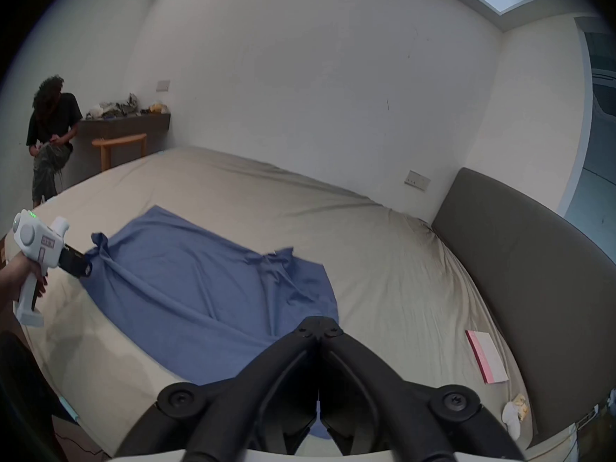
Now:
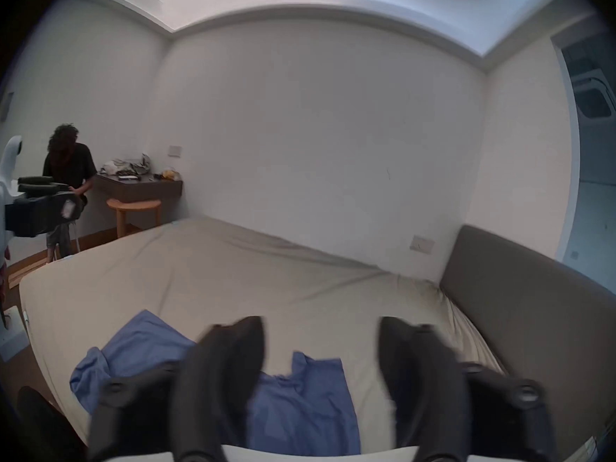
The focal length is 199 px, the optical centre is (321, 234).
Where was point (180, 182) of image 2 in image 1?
[167, 115]
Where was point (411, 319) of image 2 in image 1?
[401, 249]
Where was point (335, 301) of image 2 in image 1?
[322, 221]
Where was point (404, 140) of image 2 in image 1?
[407, 73]
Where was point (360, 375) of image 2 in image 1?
[343, 295]
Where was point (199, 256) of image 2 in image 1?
[182, 178]
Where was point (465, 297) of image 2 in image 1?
[458, 239]
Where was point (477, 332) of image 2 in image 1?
[469, 276]
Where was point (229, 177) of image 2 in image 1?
[219, 104]
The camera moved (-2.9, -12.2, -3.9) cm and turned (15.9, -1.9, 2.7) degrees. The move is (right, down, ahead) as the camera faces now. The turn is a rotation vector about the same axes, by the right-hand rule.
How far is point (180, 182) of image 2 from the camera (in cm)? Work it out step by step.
Match in image 1: (167, 115)
Lens distortion: too large to triangulate
Depth by eye ~ 140.3 cm
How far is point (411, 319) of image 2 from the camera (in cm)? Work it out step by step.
Match in image 1: (401, 249)
Lens distortion: too large to triangulate
Depth by eye ~ 83.4 cm
